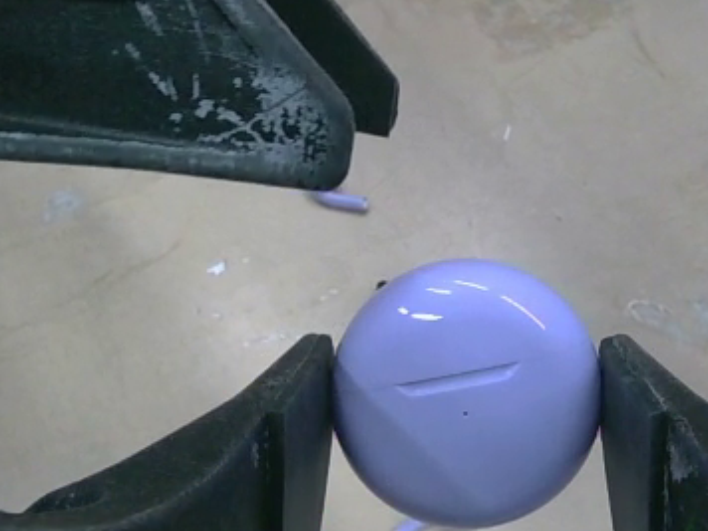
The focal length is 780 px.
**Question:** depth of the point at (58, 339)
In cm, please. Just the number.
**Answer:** 35.7

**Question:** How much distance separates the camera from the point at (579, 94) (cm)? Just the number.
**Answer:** 38.4

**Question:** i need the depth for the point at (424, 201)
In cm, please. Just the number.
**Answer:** 36.6

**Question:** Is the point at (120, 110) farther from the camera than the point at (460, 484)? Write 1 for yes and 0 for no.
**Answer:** 0

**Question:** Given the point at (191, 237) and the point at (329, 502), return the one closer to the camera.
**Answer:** point at (329, 502)

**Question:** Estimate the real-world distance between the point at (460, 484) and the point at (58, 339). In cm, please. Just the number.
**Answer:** 26.5

